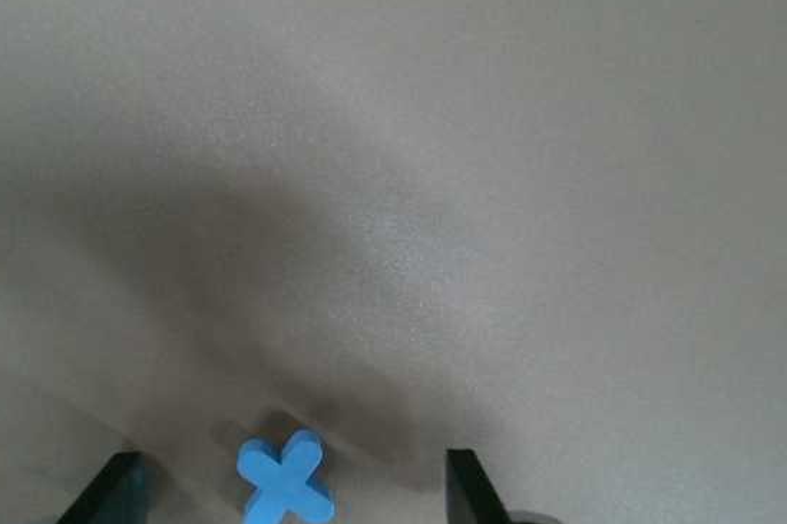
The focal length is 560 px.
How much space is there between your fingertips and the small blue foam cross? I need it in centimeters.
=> ~1.8 cm
